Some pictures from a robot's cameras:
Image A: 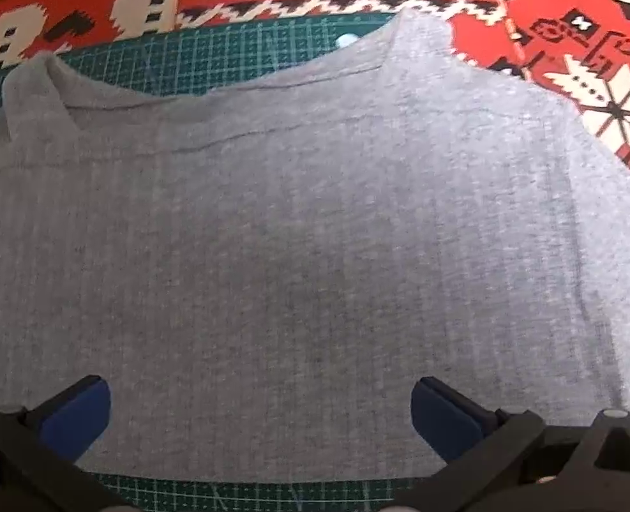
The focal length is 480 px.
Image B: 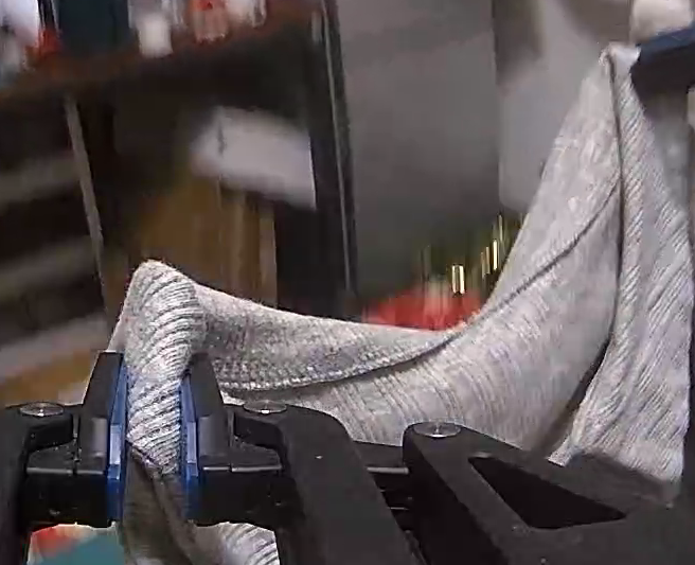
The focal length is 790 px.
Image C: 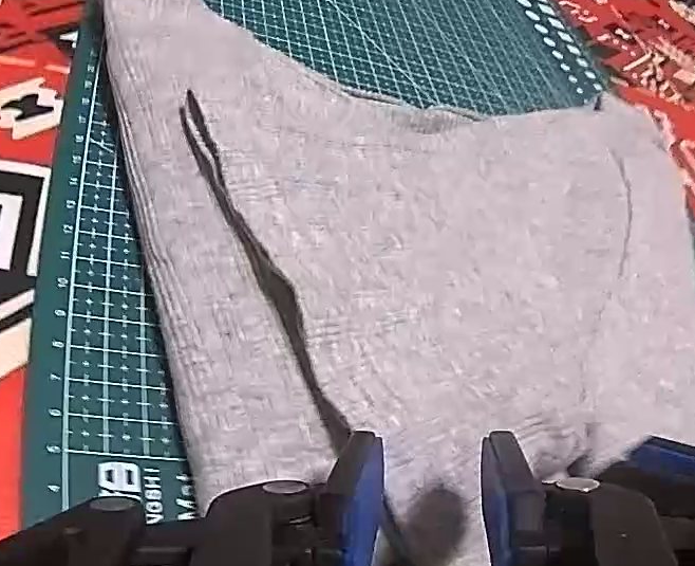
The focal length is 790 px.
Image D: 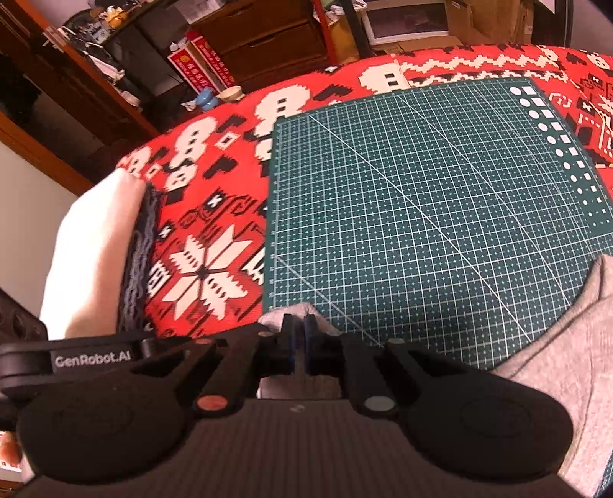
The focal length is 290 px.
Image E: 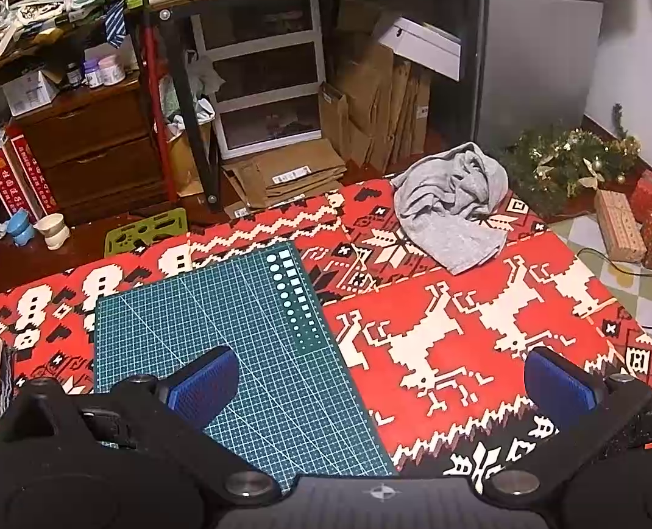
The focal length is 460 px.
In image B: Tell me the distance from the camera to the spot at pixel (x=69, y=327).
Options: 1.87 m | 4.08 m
1.87 m
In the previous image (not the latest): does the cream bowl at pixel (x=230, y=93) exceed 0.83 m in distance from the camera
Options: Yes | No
Yes
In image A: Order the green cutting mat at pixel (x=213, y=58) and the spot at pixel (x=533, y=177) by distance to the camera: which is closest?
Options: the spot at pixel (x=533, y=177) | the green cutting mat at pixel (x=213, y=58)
the spot at pixel (x=533, y=177)
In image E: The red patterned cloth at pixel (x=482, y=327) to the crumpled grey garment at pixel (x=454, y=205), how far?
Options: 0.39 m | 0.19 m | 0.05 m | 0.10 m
0.19 m
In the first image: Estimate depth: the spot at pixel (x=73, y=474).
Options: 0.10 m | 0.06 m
0.06 m
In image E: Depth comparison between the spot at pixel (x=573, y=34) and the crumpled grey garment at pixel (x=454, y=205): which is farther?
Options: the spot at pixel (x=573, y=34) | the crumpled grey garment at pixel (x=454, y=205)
the spot at pixel (x=573, y=34)
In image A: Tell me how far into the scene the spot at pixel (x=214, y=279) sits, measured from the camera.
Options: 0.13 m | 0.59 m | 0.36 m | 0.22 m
0.22 m
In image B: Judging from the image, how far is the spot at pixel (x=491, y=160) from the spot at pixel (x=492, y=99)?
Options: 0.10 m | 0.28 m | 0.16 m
0.16 m
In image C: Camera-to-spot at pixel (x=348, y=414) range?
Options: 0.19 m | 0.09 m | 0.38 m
0.19 m
